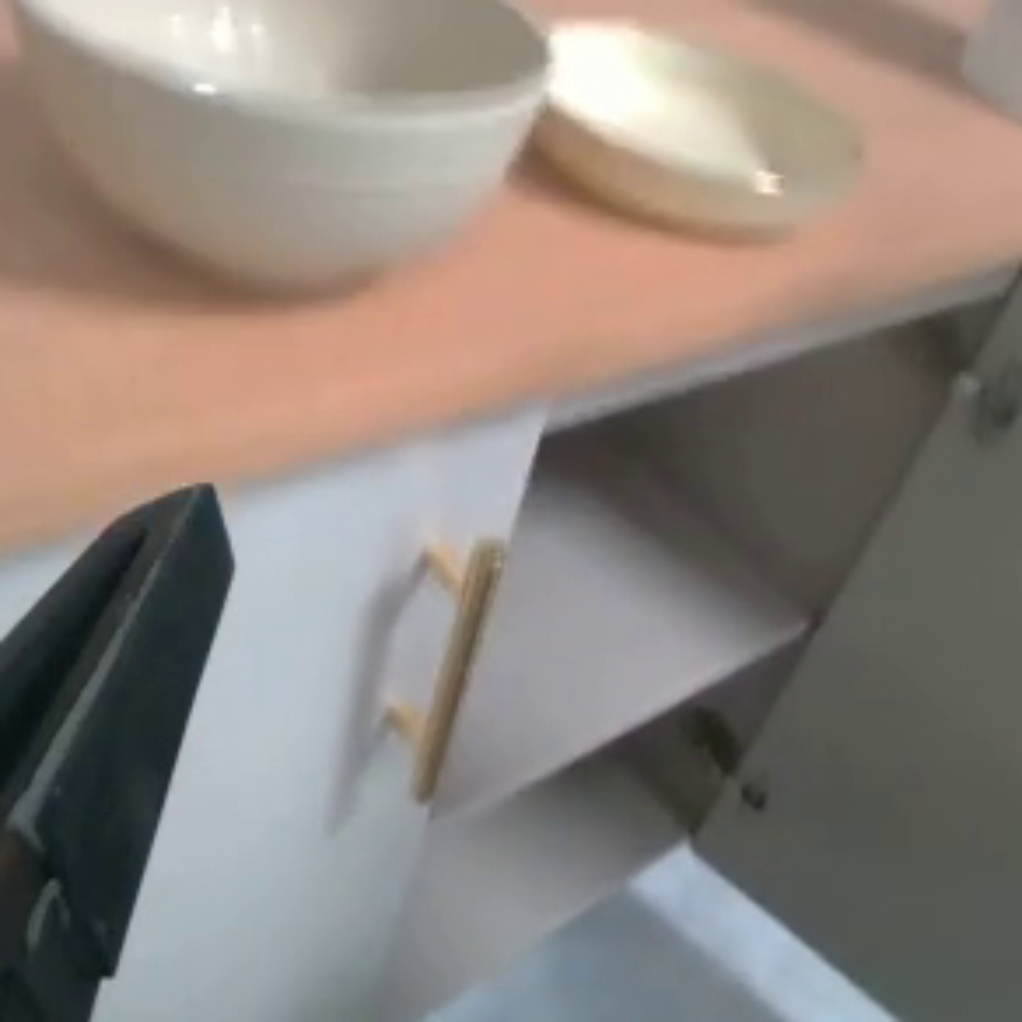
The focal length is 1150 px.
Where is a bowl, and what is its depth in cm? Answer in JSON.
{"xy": [260, 155], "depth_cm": 27.2}
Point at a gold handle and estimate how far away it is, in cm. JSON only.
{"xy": [470, 575], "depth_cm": 40.6}
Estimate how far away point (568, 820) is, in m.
1.04
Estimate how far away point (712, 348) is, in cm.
40.9
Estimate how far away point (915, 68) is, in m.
0.65
